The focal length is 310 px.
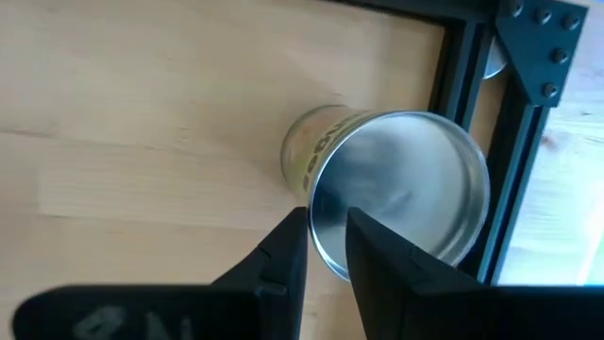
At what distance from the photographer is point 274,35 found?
180 mm

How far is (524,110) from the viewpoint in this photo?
19.4 cm

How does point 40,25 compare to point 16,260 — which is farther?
point 16,260

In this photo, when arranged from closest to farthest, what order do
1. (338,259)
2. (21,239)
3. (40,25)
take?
(338,259) → (40,25) → (21,239)

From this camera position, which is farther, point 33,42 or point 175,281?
point 175,281

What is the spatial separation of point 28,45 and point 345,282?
0.797 feet

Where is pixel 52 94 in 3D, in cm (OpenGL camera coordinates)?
(-14.0, 4.2, -17.1)

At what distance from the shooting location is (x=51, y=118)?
174 millimetres

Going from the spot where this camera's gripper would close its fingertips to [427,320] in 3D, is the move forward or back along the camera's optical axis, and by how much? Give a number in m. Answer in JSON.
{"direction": "back", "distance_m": 0.054}

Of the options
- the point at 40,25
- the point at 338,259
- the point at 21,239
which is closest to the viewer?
the point at 338,259

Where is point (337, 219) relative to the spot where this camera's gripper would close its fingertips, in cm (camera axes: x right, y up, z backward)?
(0.5, -0.2, -1.7)

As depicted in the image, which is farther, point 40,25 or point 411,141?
point 40,25

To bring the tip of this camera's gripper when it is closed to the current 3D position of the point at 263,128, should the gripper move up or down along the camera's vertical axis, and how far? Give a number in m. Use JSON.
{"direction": "up", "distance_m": 0.044}

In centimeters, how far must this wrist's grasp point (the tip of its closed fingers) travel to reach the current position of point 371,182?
3.1

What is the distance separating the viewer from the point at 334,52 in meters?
0.187

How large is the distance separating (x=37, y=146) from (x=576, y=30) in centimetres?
32.4

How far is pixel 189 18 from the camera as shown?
172mm

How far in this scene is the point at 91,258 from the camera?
7.69 inches

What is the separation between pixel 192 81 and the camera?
7.09 inches

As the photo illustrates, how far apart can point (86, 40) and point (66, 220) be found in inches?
4.27

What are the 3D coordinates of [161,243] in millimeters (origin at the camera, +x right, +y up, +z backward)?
(-91, -48, -200)

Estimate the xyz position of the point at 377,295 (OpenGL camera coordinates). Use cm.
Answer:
(2.0, -3.3, -8.0)

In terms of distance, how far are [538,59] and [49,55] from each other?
281 mm

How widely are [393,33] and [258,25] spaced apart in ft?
0.273

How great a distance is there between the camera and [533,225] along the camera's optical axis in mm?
222

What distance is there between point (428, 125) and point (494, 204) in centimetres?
12.2

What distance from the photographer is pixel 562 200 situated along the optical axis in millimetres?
222
